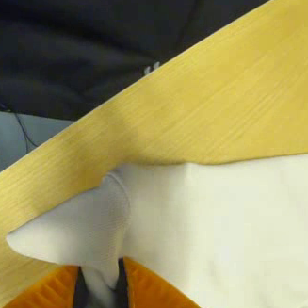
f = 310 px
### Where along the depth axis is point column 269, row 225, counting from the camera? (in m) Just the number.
0.232

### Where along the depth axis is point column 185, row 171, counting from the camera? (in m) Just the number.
0.227

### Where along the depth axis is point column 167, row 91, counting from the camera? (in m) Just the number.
0.249

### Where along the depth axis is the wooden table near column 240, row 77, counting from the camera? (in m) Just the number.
0.272

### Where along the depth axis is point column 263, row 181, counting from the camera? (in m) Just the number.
0.241

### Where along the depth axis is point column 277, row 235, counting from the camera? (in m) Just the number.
0.230

